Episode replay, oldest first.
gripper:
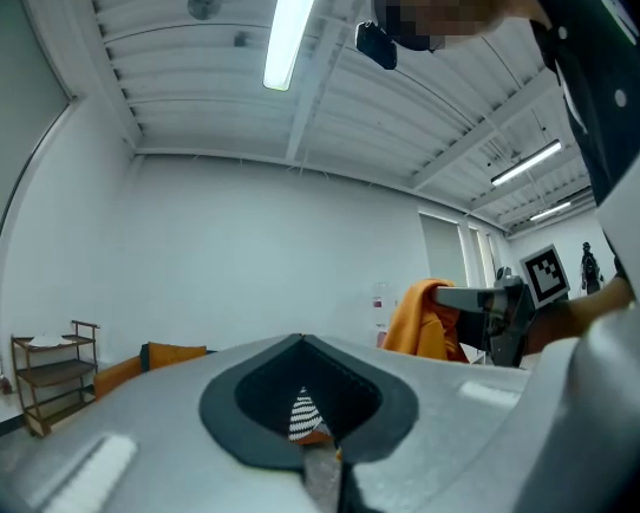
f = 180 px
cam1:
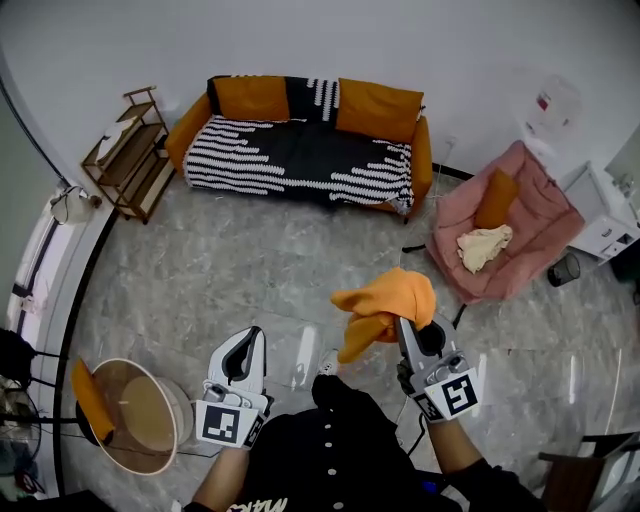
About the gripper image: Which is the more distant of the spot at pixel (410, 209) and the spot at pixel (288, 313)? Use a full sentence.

Between the spot at pixel (410, 209) and the spot at pixel (288, 313), the more distant from the lens is the spot at pixel (410, 209).

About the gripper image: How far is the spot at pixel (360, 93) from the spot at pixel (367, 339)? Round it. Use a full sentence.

The distance separating the spot at pixel (360, 93) and the spot at pixel (367, 339) is roughly 2.4 m.

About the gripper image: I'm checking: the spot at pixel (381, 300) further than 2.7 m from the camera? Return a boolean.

False

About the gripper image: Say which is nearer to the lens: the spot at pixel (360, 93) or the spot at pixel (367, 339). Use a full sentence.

In the comparison between the spot at pixel (360, 93) and the spot at pixel (367, 339), the closer to the camera is the spot at pixel (360, 93).

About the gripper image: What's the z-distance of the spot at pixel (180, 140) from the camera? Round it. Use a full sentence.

In camera coordinates, the spot at pixel (180, 140) has a depth of 1.4 m.

